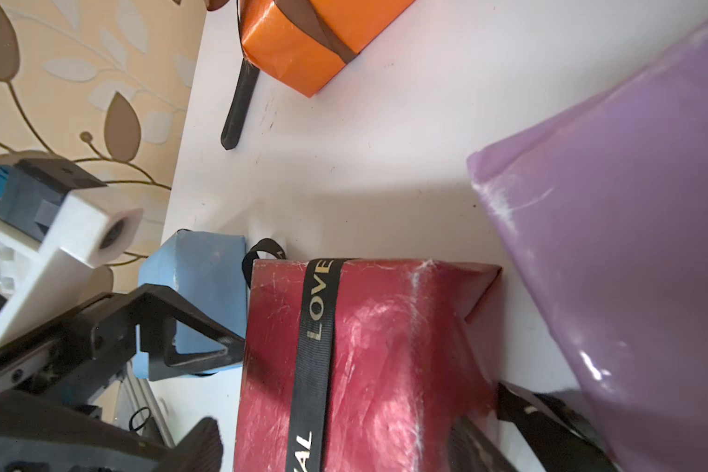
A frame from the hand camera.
wrist cam says up or down from the gripper's centerline for the lilac box at <649, 274>? Answer: up
Is the lilac box at <649, 274> leftward or rightward of the gripper? Answer: right
